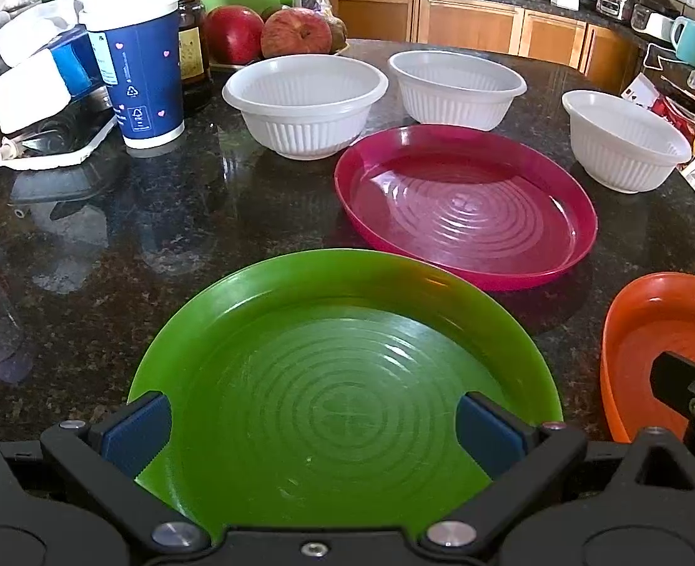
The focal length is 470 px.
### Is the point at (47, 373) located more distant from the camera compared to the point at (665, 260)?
Nope

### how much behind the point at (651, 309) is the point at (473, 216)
That's about 2.7 inches.

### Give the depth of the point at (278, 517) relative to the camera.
About 6.6 inches.

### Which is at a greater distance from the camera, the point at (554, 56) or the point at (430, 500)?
The farther one is the point at (554, 56).

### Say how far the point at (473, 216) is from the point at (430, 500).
My estimate is 8.0 inches.

